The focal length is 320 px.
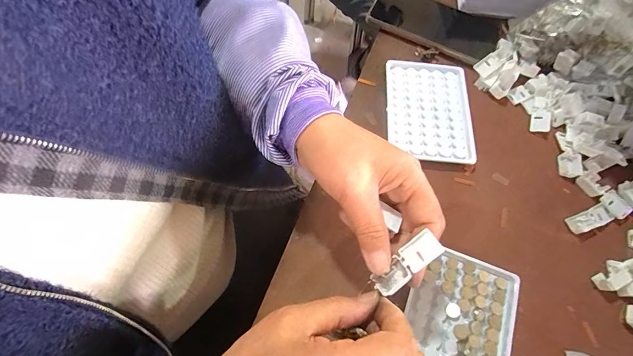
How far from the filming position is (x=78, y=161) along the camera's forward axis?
199mm

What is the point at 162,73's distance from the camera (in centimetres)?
21.2

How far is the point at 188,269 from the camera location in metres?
0.333

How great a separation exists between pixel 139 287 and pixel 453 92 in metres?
0.394

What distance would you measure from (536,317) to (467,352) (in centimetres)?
8.2

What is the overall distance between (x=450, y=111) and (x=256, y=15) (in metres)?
0.237

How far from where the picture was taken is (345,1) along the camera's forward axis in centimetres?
79.0

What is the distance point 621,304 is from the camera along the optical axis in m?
0.312

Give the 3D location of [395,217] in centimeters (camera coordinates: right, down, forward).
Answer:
(6.1, 3.0, 24.9)

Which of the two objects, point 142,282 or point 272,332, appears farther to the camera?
point 142,282

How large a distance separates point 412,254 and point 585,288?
8.57 inches

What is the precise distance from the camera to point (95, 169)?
0.685ft

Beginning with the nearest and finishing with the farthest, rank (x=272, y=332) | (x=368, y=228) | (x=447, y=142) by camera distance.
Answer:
(x=272, y=332) → (x=368, y=228) → (x=447, y=142)

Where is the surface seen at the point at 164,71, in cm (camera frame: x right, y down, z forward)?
(-10.0, -7.0, 21.2)

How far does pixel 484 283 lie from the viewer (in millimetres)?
302

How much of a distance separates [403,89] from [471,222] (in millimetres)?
168

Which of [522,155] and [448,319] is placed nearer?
[448,319]

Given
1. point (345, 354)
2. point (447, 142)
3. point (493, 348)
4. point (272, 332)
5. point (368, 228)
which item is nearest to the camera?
point (345, 354)

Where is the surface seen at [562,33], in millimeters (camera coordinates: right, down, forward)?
(294, -173, 385)

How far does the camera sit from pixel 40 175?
0.182 metres

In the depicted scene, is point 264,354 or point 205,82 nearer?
point 264,354

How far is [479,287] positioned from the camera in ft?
0.984

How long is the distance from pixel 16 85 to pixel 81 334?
0.534 feet
